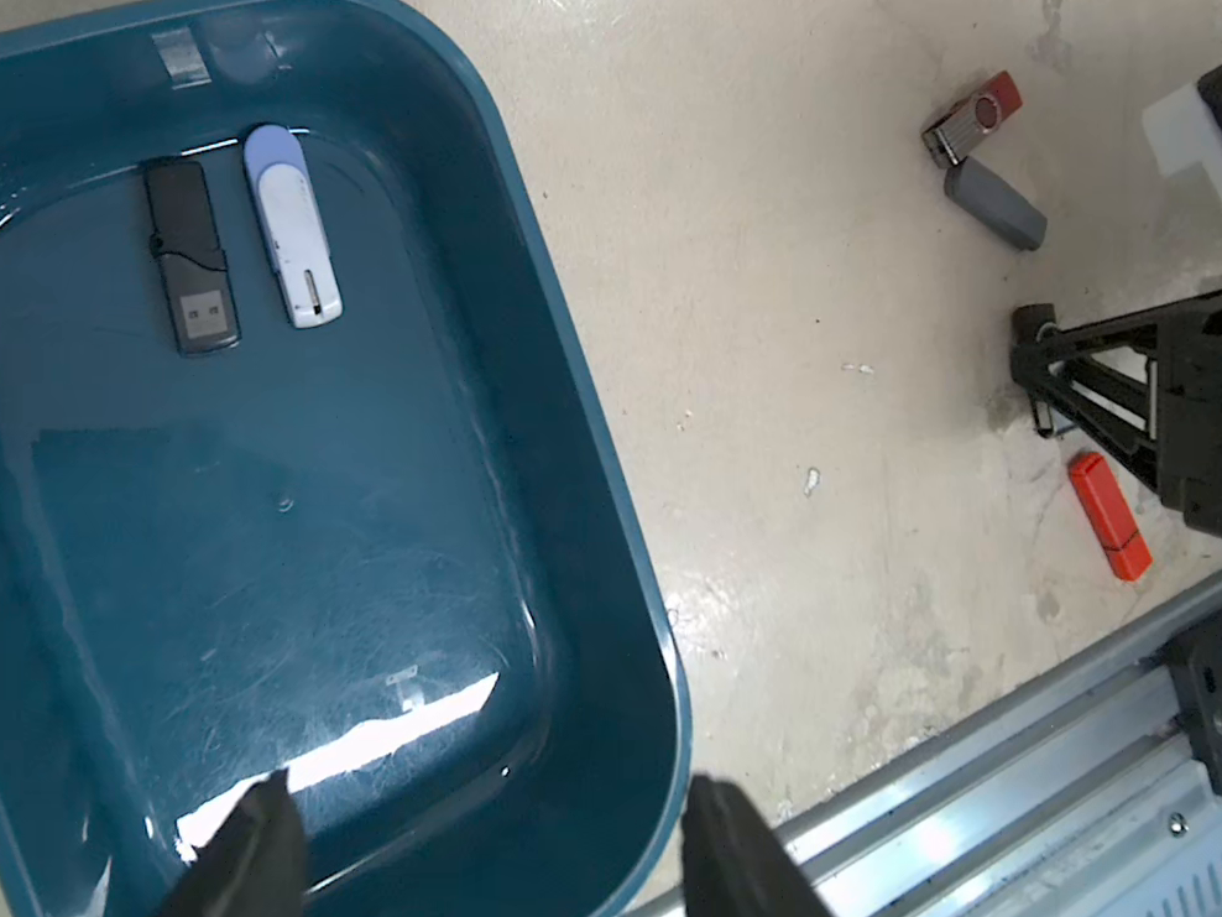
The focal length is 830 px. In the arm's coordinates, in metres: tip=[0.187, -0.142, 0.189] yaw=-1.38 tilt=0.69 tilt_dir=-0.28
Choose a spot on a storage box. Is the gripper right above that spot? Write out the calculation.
Storage box: pixel (250, 555)
Spot straight below the gripper: (307, 605)
Offset right in the image ~ -0.016 m
Offset up in the image ~ 0.015 m
Image right, in the arm's axes = (cos(yaw), sin(yaw)) = (cos(-1.38), sin(-1.38)) = (0.190, -0.982)
Image up, in the arm's axes = (-sin(yaw), cos(yaw)) = (0.982, 0.190)
Move = offset right * image right + offset up * image up = -0.016 * (0.190, -0.982) + 0.015 * (0.982, 0.190) = (0.012, 0.019) m
Goal = tip + move = (0.187, -0.142) + (0.012, 0.019) = (0.199, -0.123) m
Distance to move = sqrt(0.012**2 + 0.019**2) = 0.022 m
Lined up (within 0.02 m)? 0.022 >= 0.02, so no
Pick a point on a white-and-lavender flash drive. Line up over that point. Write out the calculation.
White-and-lavender flash drive: pixel (294, 230)
Spot straight below the gripper: (307, 605)
Offset right in the image ~ -0.008 m
Offset up in the image ~ 0.107 m
Image right, in the arm's axes = (cos(yaw), sin(yaw)) = (cos(-1.38), sin(-1.38)) = (0.190, -0.982)
Image up, in the arm's axes = (-sin(yaw), cos(yaw)) = (0.982, 0.190)
Move = offset right * image right + offset up * image up = -0.008 * (0.190, -0.982) + 0.107 * (0.982, 0.190) = (0.104, 0.028) m
Goal = tip + move = (0.187, -0.142) + (0.104, 0.028) = (0.291, -0.114) m
Distance to move = sqrt(0.104**2 + 0.028**2) = 0.108 m
Lined up to begin with (within 0.02 m)? 0.108 >= 0.02, so no
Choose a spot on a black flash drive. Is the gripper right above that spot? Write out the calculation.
Black flash drive: pixel (194, 254)
Spot straight below the gripper: (307, 605)
Offset right in the image ~ -0.036 m
Offset up in the image ~ 0.099 m
Image right, in the arm's axes = (cos(yaw), sin(yaw)) = (cos(-1.38), sin(-1.38)) = (0.190, -0.982)
Image up, in the arm's axes = (-sin(yaw), cos(yaw)) = (0.982, 0.190)
Move = offset right * image right + offset up * image up = -0.036 * (0.190, -0.982) + 0.099 * (0.982, 0.190) = (0.090, 0.054) m
Goal = tip + move = (0.187, -0.142) + (0.090, 0.054) = (0.277, -0.088) m
Distance to move = sqrt(0.090**2 + 0.054**2) = 0.105 m
Lined up (within 0.02 m)? 0.105 >= 0.02, so no
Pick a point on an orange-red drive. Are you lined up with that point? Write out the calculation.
Orange-red drive: pixel (1108, 516)
Spot straight below the gripper: (307, 605)
Offset right in the image ~ 0.355 m
Offset up in the image ~ 0.019 m
Image right, in the arm's axes = (cos(yaw), sin(yaw)) = (cos(-1.38), sin(-1.38)) = (0.190, -0.982)
Image up, in the arm's axes = (-sin(yaw), cos(yaw)) = (0.982, 0.190)
Move = offset right * image right + offset up * image up = 0.355 * (0.190, -0.982) + 0.019 * (0.982, 0.190) = (0.086, -0.345) m
Goal = tip + move = (0.187, -0.142) + (0.086, -0.345) = (0.273, -0.487) m
Distance to move = sqrt(0.086**2 + (-0.345)**2) = 0.356 m
Lined up (within 0.02 m)? 0.356 >= 0.02, so no
